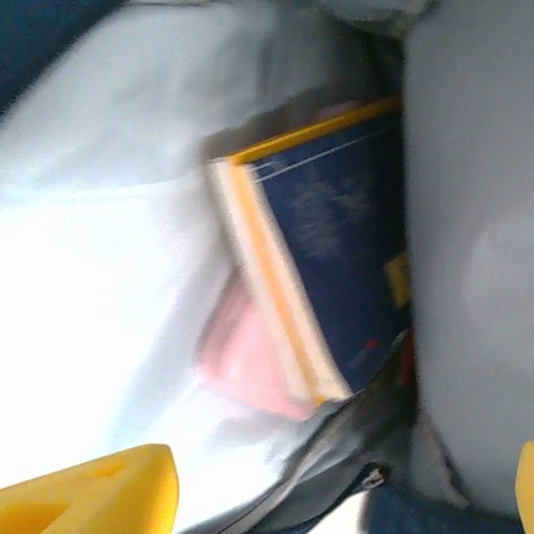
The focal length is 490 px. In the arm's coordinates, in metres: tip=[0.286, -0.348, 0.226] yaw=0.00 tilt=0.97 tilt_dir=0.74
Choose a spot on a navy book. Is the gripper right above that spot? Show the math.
Navy book: at (339, 268)
Where the gripper would land: (45, 406)
Offset right in the picture: about 0.115 m
Offset up in the picture: about 0.068 m
Picture right, in the arm's axes = (cos(yaw), sin(yaw)) = (cos(0.00), sin(0.00)) = (1.000, 0.000)
Picture up, in the arm's axes = (-sin(yaw), cos(yaw)) = (0.000, 1.000)
Move = offset right * picture right + offset up * picture up = 0.115 * (1.000, 0.000) + 0.068 * (0.000, 1.000) = (0.115, 0.068) m
New position = tip + move = (0.286, -0.348) + (0.115, 0.068) = (0.401, -0.280) m
Length of the move = sqrt(0.115^2 + 0.068^2) = 0.134 m
Lined up (within 0.02 m)? 0.134 >= 0.02, so no
